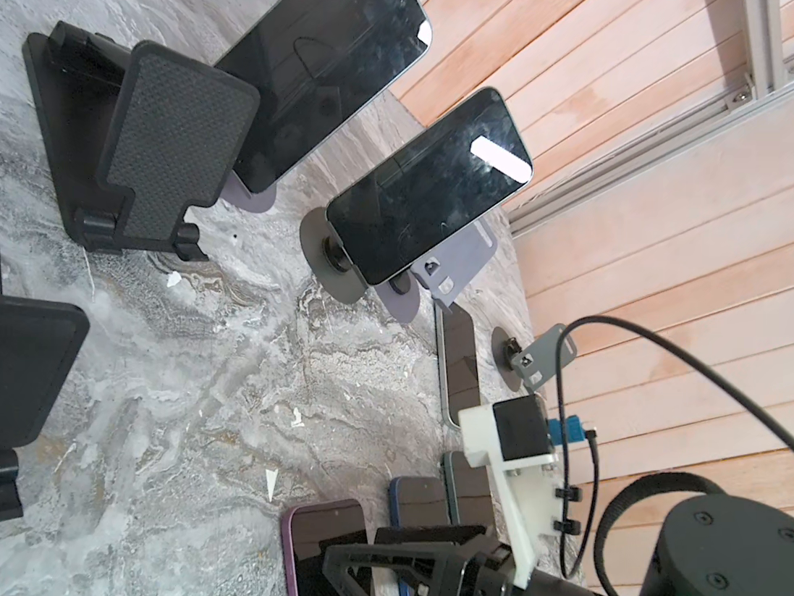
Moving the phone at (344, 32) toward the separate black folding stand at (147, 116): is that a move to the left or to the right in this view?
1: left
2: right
1
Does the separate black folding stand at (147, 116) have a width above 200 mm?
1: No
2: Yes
1
